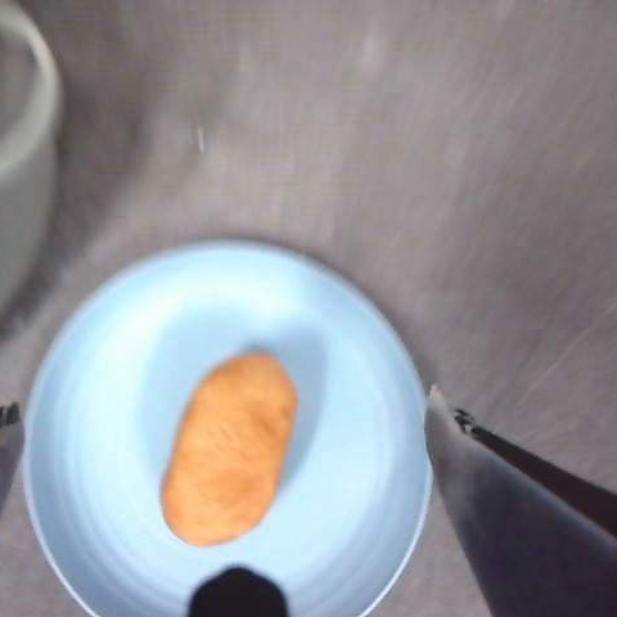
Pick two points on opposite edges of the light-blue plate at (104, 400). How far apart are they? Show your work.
Physical span: about 16.6 cm
Edges: (226, 242), (226, 566)
Span in the image = 566 - 242 = 324 px
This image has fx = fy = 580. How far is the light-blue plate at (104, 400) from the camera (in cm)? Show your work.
Depth = focal length * physical span / span in the image = 580 * 16.6 / 324 = 29.7 cm
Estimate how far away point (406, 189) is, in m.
0.34
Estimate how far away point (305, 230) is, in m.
0.33
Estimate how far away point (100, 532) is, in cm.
29.5
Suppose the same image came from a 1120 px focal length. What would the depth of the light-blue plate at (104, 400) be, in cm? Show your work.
Depth = focal length * physical span / span in the image = 1120 * 16.6 / 324 = 57.4 cm
